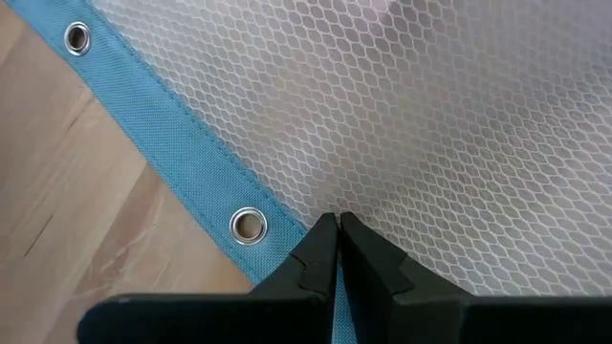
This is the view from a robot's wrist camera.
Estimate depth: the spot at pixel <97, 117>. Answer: Approximately 11 cm.
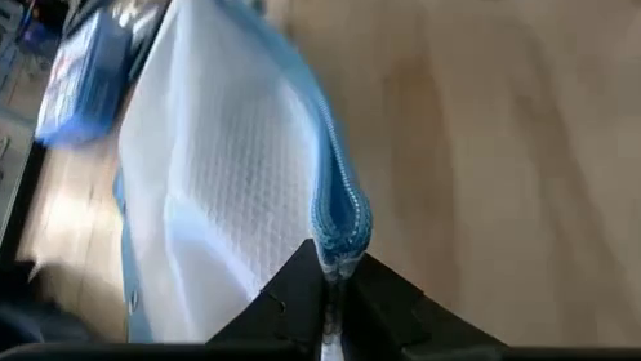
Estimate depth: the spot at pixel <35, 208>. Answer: Approximately 55 cm.
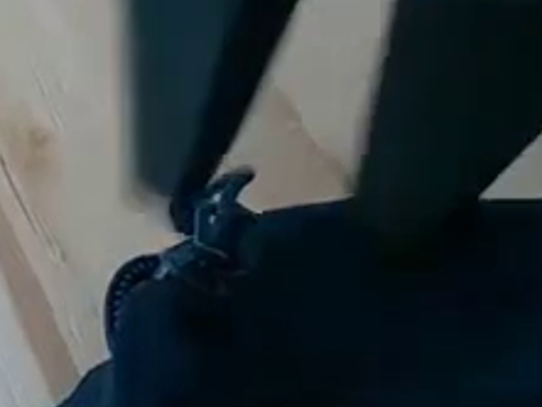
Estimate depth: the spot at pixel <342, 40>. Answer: Approximately 27 cm.
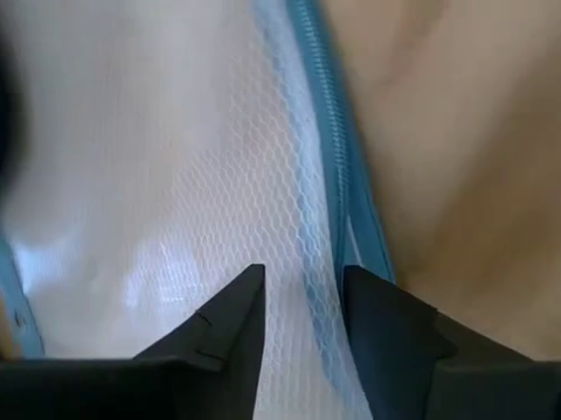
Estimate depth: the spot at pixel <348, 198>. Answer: Approximately 11 cm.
